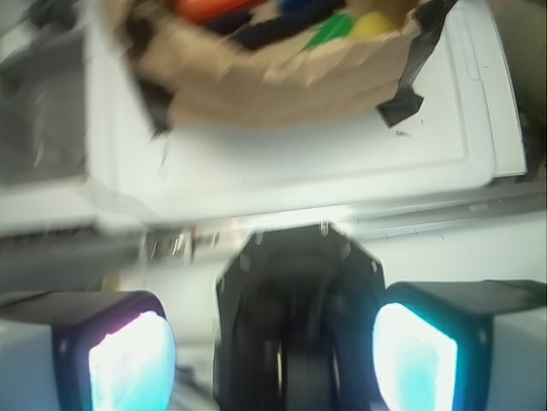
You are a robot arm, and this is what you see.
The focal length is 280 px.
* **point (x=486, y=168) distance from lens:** 25 centimeters
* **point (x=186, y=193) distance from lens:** 27 centimeters
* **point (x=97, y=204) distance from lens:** 28 centimeters
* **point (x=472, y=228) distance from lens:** 25 centimeters
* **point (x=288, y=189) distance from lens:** 27 centimeters
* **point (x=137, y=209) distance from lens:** 28 centimeters
